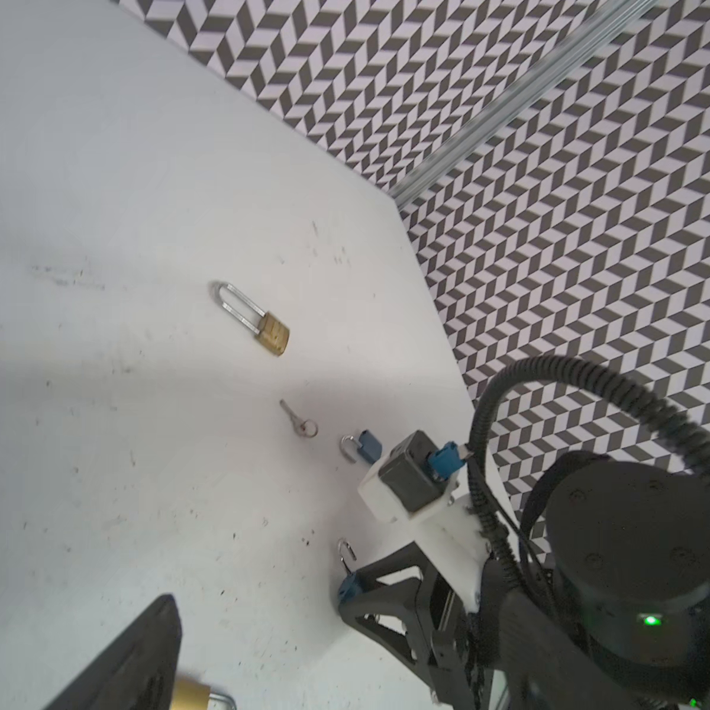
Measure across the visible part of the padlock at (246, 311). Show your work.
Physical size ≈ 7.4 cm
Edge pixels: (215, 285), (286, 345)
Size in pixels = sqrt((286 - 215)^2 + (345 - 285)^2) = 93 px
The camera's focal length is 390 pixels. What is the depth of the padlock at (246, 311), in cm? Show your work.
Depth = focal length * physical size / size in pixels = 390 * 7.4 / 93 = 31.0 cm
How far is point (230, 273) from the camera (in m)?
0.341
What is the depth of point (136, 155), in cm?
30.9
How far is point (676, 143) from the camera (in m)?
0.556
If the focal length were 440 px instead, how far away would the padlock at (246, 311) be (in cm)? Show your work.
Depth = focal length * physical size / size in pixels = 440 * 7.4 / 93 = 35.0 cm
